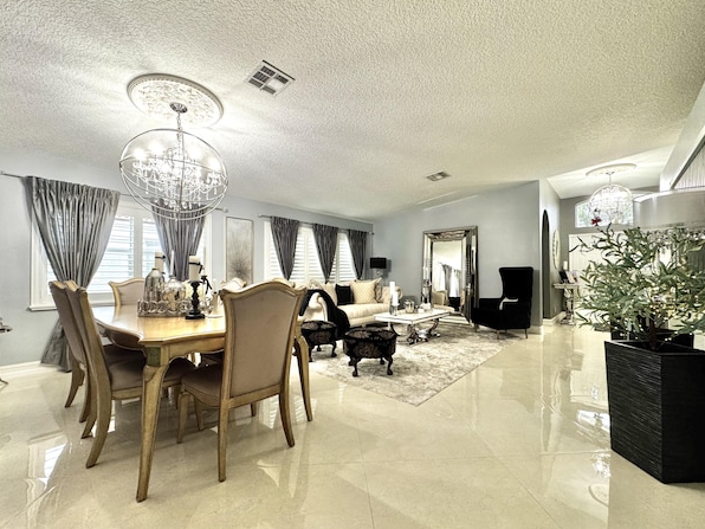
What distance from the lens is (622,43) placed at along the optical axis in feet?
6.51

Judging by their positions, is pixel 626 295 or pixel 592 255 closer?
pixel 626 295

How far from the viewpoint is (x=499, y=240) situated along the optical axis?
20.0 feet

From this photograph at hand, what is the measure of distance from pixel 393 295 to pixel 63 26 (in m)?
4.24

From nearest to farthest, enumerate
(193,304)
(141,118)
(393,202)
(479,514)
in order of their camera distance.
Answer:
(479,514) < (193,304) < (141,118) < (393,202)

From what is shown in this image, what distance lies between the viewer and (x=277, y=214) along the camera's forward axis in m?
6.00

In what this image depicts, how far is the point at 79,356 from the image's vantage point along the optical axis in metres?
2.11

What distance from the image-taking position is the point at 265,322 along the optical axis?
1.71 meters

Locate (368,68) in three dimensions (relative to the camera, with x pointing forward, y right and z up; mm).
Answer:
(2186, 119, 1435)

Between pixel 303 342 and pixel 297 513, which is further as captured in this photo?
pixel 303 342

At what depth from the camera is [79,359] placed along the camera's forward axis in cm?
211

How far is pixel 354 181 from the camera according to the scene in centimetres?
483

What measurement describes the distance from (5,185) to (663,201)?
240 inches

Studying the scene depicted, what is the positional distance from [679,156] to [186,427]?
216 inches

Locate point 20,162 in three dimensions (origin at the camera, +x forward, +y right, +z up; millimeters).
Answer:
(3360, -3695, 1131)

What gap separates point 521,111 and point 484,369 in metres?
2.77

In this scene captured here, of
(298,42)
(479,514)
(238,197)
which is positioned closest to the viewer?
(479,514)

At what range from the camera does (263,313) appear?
1682 millimetres

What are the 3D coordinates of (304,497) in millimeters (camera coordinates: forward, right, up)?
(1455, -238, -1164)

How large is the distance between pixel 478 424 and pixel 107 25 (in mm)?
3528

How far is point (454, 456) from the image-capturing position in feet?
5.87

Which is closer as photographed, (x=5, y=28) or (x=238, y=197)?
(x=5, y=28)

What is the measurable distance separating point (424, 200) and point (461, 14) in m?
4.68
